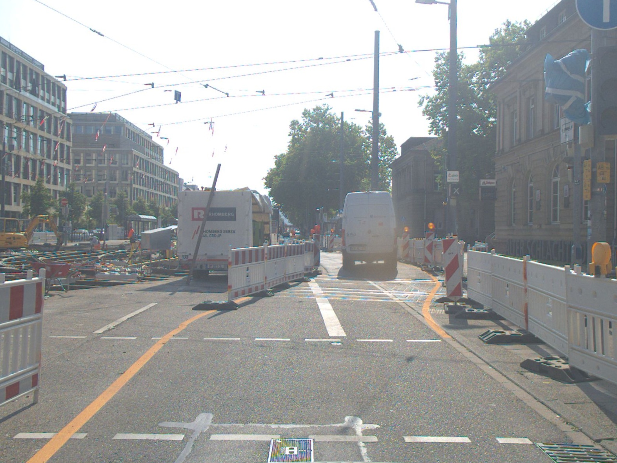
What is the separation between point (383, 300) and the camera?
1304 cm

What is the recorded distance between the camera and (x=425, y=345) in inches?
324

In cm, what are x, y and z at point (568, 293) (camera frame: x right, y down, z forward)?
(296, 67, 718)

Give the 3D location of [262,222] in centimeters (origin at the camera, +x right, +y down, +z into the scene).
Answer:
(-151, -29, 2103)

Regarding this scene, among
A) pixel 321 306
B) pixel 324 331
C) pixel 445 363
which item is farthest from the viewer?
pixel 321 306

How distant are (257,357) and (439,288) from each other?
9080 millimetres

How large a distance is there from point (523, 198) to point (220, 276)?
2091 cm

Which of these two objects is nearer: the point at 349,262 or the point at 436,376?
the point at 436,376

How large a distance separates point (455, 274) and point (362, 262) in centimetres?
1117

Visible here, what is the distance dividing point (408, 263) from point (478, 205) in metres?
45.5

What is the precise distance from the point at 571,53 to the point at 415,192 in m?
62.5

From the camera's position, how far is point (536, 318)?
27.5 ft

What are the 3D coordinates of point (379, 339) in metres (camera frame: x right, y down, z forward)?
(0.98, 1.42, 8.72)

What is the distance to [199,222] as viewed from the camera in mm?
17180

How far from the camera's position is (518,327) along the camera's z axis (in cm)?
959

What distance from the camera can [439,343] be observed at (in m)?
8.38

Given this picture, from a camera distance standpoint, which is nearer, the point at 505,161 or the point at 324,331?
the point at 324,331

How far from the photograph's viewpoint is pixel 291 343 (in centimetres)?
828

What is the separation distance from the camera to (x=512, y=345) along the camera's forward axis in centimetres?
826

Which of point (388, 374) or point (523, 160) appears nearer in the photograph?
point (388, 374)

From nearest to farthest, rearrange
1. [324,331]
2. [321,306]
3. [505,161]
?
[324,331]
[321,306]
[505,161]

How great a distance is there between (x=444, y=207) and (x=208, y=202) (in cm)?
5421

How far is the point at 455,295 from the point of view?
38.4 ft
